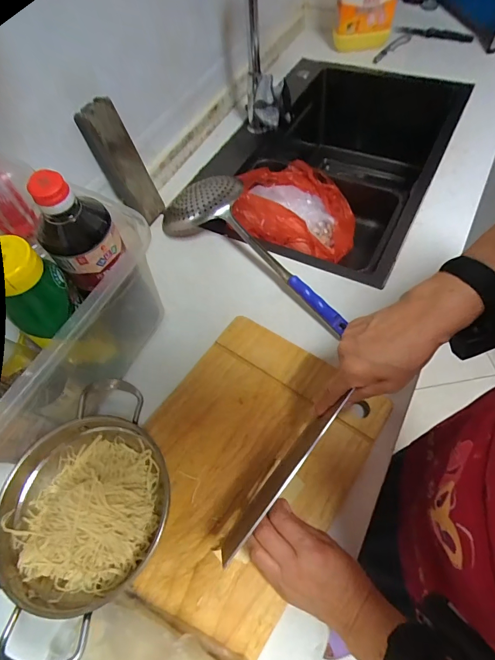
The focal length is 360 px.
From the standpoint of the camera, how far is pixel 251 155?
80.6cm

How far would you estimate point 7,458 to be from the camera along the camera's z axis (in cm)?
38.7

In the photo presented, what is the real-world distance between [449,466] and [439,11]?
1.237m

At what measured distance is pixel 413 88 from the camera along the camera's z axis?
0.918 meters

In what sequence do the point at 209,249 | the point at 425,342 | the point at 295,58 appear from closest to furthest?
the point at 425,342
the point at 209,249
the point at 295,58

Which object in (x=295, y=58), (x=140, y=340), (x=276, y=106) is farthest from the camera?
(x=295, y=58)

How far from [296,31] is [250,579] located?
1387 millimetres

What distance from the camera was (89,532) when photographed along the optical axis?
1.180ft

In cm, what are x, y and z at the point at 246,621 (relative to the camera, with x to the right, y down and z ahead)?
(-0.1, 29.6, 36.3)

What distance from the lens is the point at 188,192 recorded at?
2.212ft

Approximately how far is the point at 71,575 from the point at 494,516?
1.341ft

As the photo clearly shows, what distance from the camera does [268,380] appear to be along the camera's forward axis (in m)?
0.489

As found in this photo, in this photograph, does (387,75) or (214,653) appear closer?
(214,653)

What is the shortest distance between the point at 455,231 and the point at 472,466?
433 mm

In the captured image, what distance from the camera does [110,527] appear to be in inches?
14.21

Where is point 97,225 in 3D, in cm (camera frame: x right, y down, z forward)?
(-15.7, -10.9, 37.6)

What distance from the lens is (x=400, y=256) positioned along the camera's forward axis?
604mm

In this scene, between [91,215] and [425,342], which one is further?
[91,215]

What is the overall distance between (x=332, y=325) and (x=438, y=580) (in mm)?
333

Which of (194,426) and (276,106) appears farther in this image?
(276,106)

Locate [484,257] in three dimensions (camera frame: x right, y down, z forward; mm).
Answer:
(203, -62, 308)

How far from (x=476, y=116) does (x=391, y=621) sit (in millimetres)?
931

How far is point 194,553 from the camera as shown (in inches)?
15.50
